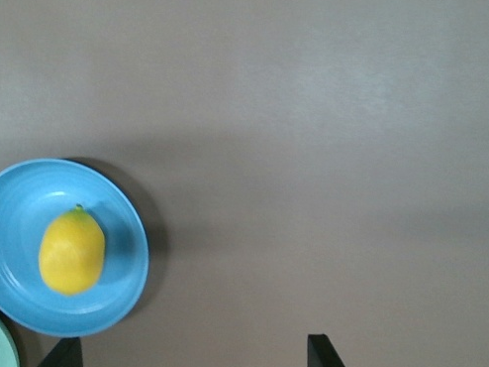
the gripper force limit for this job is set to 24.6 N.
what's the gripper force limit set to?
the gripper force limit is 24.6 N.
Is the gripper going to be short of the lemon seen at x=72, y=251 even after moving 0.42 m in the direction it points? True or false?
false
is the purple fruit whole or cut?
it's whole, but it's yellow, not purple
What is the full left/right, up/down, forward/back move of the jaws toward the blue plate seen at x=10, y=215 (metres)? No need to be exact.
0.22 left, then 0.01 up, then 0.25 forward
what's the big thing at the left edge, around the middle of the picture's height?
a blue plate
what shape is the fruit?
it's a rounded oval that narrows a bit toward the top.
